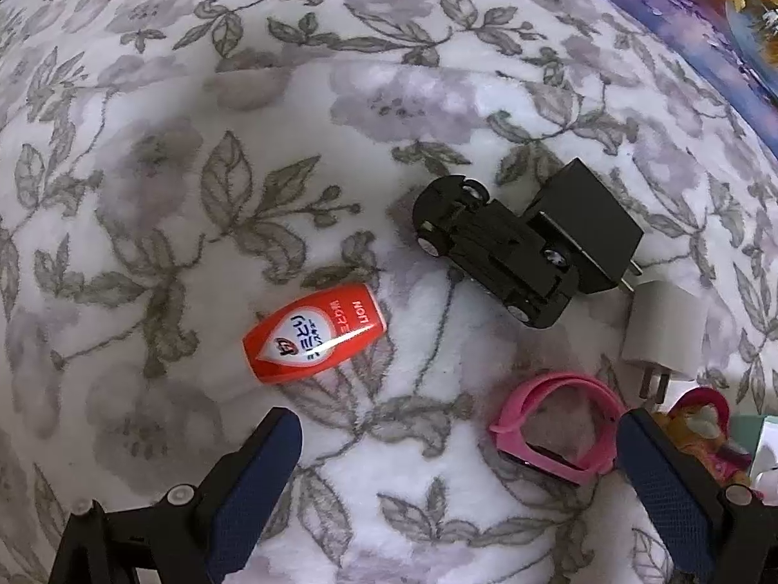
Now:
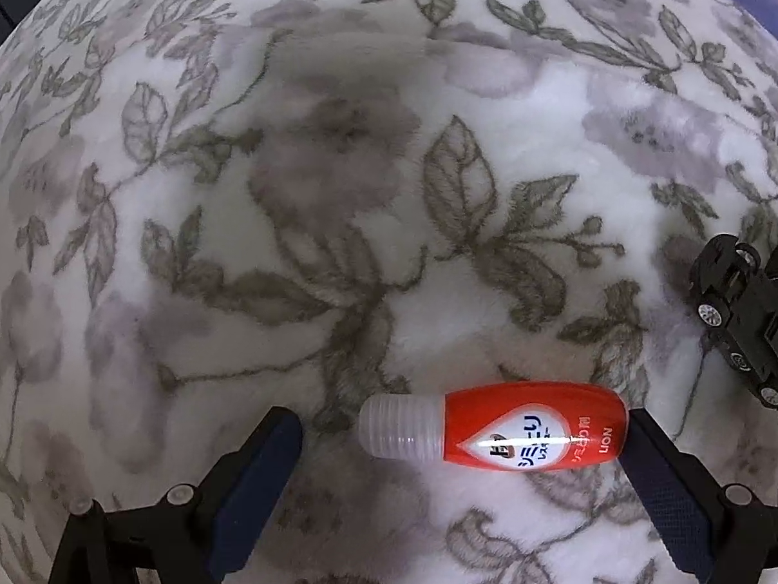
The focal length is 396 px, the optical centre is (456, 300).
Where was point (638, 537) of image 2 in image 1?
[410, 454]
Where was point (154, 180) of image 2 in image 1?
[39, 220]
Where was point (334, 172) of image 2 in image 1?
[146, 192]
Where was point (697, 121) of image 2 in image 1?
[446, 83]
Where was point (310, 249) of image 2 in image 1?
[132, 250]
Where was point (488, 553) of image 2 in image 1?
hidden
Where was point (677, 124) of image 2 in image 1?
[425, 90]
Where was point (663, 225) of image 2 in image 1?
[403, 180]
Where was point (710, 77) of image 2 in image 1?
[486, 39]
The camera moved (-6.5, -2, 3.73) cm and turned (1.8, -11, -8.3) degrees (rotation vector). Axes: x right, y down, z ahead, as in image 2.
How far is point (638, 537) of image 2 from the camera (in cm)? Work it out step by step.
Match in image 1: (410, 454)
Lens distortion: too large to triangulate
Depth ≈ 11.5 cm
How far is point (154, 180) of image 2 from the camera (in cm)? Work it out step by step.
Match in image 1: (39, 220)
Lens distortion: too large to triangulate
Depth ≈ 11.6 cm
